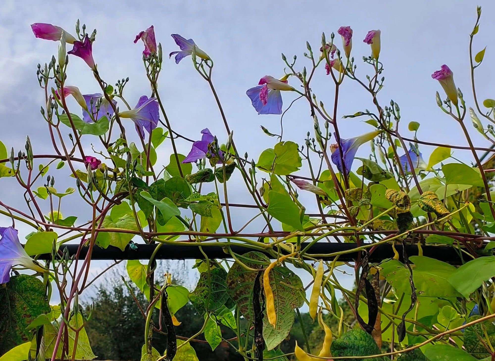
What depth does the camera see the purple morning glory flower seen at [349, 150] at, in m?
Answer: Roughly 1.049 m from the viewpoint.
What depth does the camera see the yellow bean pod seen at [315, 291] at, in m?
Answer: Roughly 0.808 m from the viewpoint.
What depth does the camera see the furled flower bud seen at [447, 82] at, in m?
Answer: Roughly 1.058 m from the viewpoint.
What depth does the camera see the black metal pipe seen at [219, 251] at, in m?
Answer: Roughly 0.922 m from the viewpoint.
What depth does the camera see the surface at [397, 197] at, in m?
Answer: Roughly 0.886 m from the viewpoint.
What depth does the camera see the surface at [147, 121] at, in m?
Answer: Roughly 1.005 m from the viewpoint.
